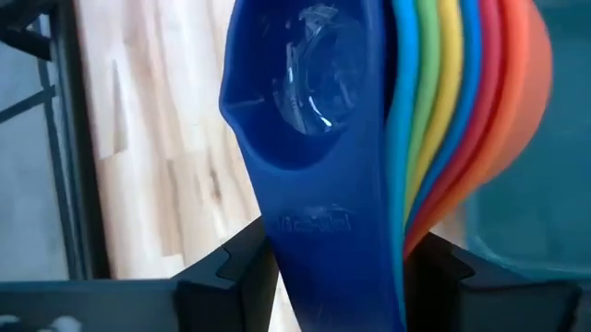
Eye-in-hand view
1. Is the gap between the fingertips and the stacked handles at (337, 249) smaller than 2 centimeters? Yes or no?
no
